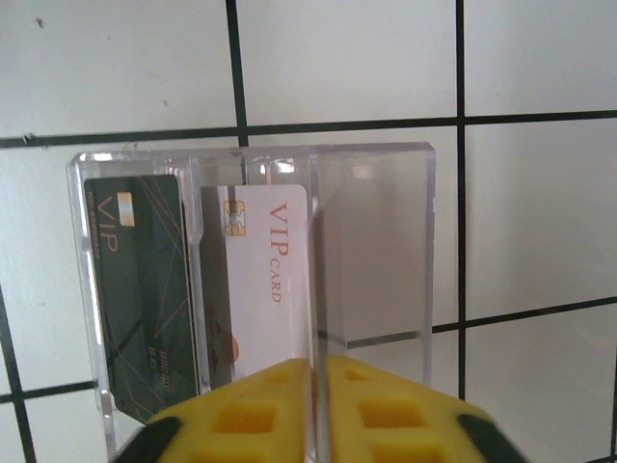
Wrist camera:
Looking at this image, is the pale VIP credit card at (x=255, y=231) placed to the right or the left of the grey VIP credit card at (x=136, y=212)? right
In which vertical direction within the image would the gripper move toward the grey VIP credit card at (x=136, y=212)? up
